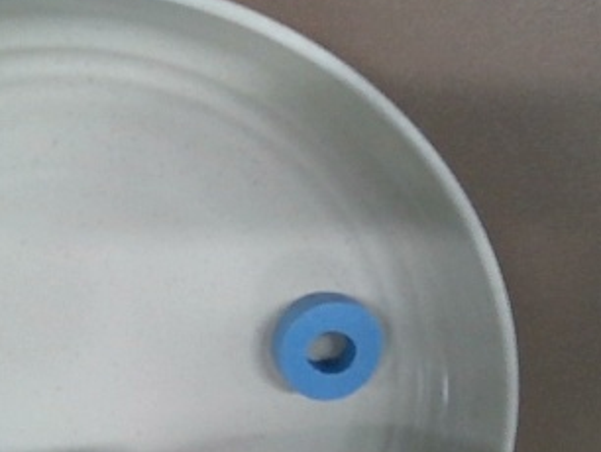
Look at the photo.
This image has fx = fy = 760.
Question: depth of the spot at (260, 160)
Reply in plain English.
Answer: Seen from the camera, the spot at (260, 160) lies at a depth of 16.7 centimeters.

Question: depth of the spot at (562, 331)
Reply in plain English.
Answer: Seen from the camera, the spot at (562, 331) lies at a depth of 20.0 centimeters.

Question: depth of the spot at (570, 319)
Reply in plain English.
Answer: Seen from the camera, the spot at (570, 319) lies at a depth of 20.0 centimeters.

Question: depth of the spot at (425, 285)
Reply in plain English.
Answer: Seen from the camera, the spot at (425, 285) lies at a depth of 17.5 centimeters.

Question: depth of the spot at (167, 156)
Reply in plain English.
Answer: Seen from the camera, the spot at (167, 156) lies at a depth of 16.4 centimeters.

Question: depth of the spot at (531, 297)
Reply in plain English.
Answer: Seen from the camera, the spot at (531, 297) lies at a depth of 19.6 centimeters.

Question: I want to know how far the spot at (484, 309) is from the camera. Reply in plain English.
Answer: The camera is separated from the spot at (484, 309) by 16.7 centimeters.

